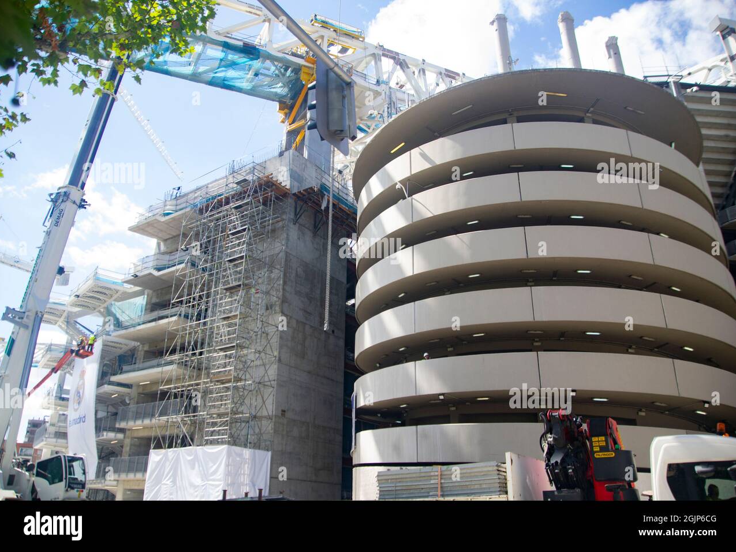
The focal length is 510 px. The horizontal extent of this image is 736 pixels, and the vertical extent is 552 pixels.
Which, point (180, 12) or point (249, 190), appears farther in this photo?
point (249, 190)

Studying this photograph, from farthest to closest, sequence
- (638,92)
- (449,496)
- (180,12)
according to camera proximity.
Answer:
1. (638,92)
2. (449,496)
3. (180,12)

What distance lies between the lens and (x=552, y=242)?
24.4 meters

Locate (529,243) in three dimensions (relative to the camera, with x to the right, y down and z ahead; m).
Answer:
(7.79, -1.57, 24.58)

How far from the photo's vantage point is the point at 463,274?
1046 inches

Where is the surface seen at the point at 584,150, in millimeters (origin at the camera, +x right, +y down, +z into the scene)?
(11264, -6535, 26518)

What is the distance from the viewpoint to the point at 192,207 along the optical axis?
38.2 m

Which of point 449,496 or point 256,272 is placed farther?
point 256,272

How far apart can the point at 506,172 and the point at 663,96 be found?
1004 centimetres

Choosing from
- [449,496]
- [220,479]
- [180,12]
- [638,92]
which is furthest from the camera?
[638,92]

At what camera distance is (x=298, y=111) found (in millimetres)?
42866

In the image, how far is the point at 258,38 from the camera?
126 feet

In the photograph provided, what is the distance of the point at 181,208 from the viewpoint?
131 ft

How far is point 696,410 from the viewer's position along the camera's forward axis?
25.6 m

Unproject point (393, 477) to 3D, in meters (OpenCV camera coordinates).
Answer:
(0.84, 6.67, 16.87)

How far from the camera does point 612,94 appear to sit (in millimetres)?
29148

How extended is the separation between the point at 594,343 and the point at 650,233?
695 cm

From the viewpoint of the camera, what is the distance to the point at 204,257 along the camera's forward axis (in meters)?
35.0

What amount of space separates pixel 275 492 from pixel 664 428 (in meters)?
19.9

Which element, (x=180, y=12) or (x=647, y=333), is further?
(x=647, y=333)

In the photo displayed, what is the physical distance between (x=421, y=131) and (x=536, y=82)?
7.31 m

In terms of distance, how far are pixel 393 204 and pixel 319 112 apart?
23256mm

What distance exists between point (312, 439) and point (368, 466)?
188 inches
